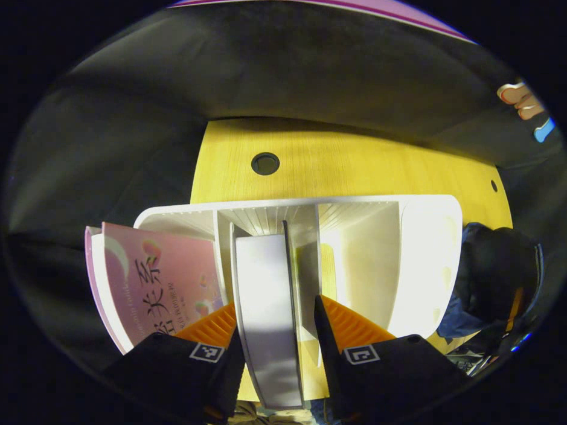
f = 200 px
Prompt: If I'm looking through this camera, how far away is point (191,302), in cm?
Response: 14.0 cm

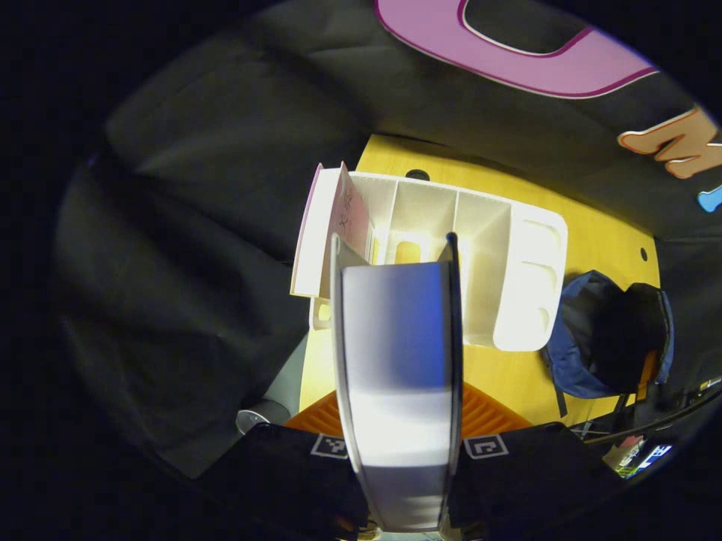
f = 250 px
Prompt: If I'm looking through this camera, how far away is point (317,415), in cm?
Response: 9.4 cm

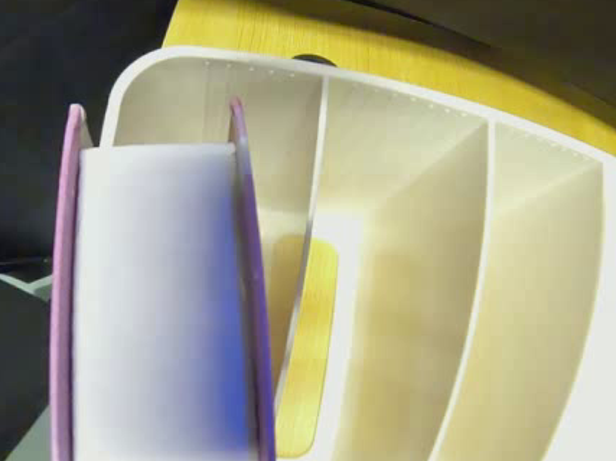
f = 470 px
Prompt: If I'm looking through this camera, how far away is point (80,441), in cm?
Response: 6.7 cm

